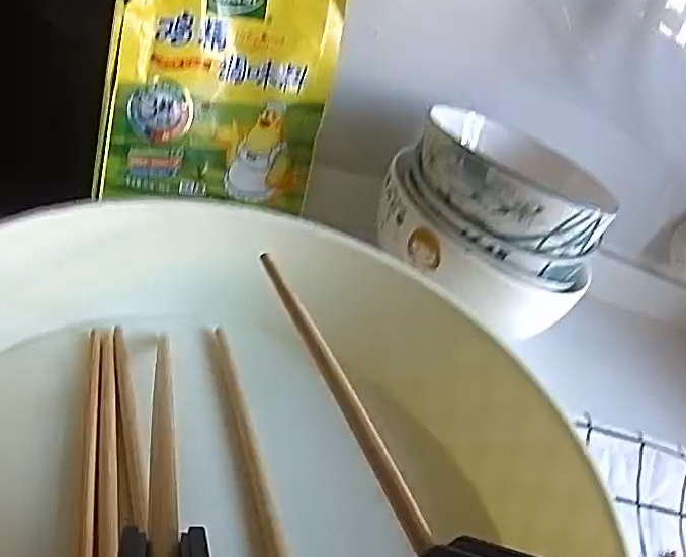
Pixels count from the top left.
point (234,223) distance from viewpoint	25.3 centimetres
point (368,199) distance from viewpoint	41.1 centimetres
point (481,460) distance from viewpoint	26.5 centimetres
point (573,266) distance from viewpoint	32.2 centimetres
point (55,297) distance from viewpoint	22.8 centimetres
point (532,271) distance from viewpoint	31.7 centimetres
